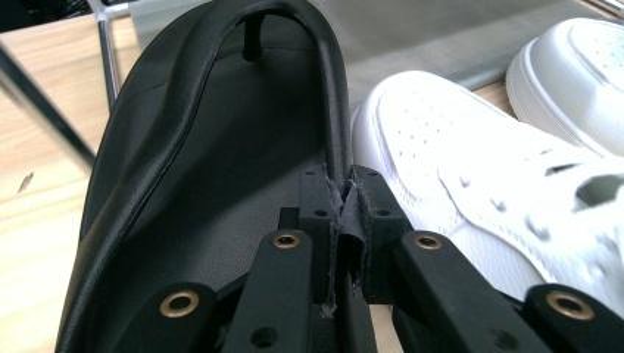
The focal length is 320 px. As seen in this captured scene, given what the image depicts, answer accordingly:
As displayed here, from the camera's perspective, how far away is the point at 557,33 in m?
0.210

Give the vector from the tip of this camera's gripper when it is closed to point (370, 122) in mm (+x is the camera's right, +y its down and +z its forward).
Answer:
(21, -36, 57)

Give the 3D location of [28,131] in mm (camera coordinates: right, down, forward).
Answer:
(-216, -34, 242)

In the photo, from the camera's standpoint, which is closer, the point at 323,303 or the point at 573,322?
the point at 573,322

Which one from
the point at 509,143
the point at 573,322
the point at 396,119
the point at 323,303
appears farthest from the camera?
the point at 396,119

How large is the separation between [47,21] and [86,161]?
1.669 metres

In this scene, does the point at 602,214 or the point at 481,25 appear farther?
the point at 481,25

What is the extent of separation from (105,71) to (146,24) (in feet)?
0.261

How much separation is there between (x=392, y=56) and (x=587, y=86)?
14.3cm

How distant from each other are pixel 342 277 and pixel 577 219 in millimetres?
76

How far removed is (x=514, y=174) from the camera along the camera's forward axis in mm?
120

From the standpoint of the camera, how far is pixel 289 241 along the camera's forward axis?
0.075 m

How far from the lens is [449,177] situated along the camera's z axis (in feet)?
0.437

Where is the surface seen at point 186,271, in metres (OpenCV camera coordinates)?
(-0.038, 0.029, 0.097)

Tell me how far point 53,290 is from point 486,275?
0.214m

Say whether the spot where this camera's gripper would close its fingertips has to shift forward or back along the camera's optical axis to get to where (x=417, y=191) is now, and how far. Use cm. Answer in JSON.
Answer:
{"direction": "forward", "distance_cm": 2.6}

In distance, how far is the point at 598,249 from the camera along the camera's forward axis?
0.090 metres

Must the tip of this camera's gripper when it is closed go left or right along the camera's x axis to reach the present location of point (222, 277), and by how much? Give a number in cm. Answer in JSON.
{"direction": "left", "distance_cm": 3.6}

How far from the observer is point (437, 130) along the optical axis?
155 millimetres

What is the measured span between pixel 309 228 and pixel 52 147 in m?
0.246

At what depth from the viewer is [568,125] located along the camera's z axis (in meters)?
0.197

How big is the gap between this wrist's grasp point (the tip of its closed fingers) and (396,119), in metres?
0.072

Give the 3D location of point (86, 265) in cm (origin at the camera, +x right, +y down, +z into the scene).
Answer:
(-6.2, 2.4, 8.6)

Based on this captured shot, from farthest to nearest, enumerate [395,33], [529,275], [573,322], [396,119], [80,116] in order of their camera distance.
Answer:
[395,33] > [80,116] > [396,119] > [529,275] > [573,322]

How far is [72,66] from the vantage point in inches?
11.34

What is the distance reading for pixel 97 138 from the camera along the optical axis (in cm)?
23.6
